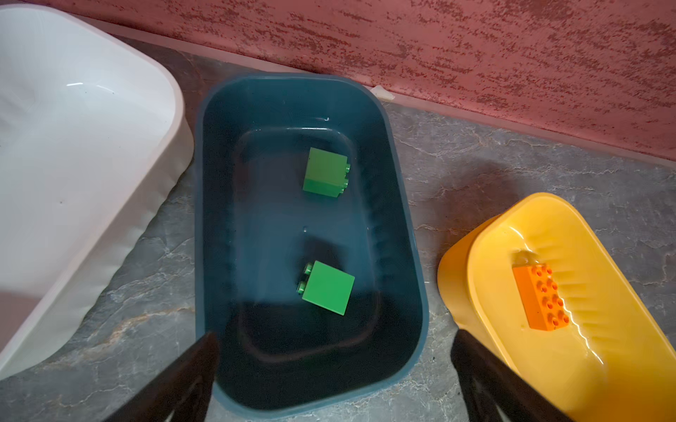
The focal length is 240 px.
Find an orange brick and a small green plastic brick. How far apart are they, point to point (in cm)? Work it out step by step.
Orange brick: at (548, 317), depth: about 25.4 cm
Small green plastic brick: at (327, 169), depth: about 23.2 cm
Gap across the image: about 27.6 cm
Depth gap = 25.4 - 23.2 = 2.2 cm
Total distance = sqrt(gap across the image^2 + depth gap^2) = sqrt(27.6^2 + 2.2^2) = 27.7 cm
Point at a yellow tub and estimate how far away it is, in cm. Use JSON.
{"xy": [599, 365], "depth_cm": 27.2}
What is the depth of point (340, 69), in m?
0.315
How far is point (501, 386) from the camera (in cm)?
6.8
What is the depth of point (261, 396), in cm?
15.9
